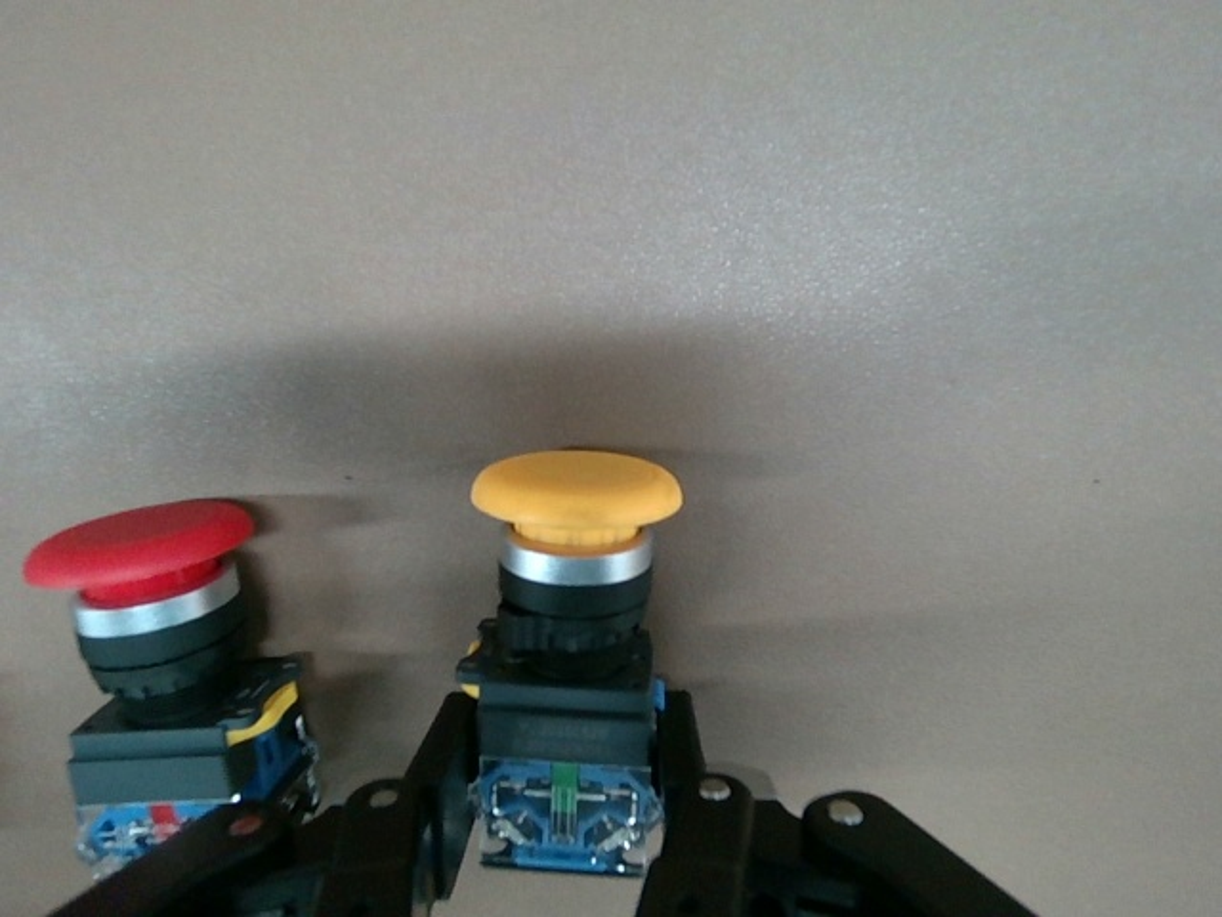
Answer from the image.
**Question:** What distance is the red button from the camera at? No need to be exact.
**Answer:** Maybe 14 centimetres.

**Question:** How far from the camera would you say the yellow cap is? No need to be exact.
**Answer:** Estimated at 14 centimetres.

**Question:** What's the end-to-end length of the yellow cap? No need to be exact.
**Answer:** It comes to about 4 centimetres.

